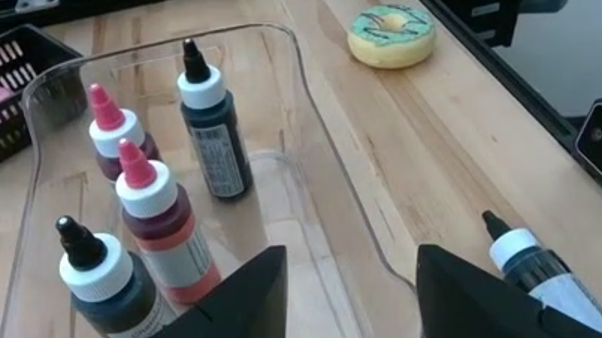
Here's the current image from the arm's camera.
If the white cap at pixel (96, 283) were slid straight up to the top edge of the photo, would it still be in the left half?
Answer:
yes
Suppose the picture is rotated 360 degrees. Which side of the gripper would the donut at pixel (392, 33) then be on, left or right?
Answer:
right
If I tell a helper to swap the white cap at pixel (96, 283) with the donut, in which direction would they carry the white cap at pixel (96, 283) across the image, right or left?
Answer:
right
Of right or left, which half of the picture lacks the dark bottle at pixel (532, 265)?
Answer:
left
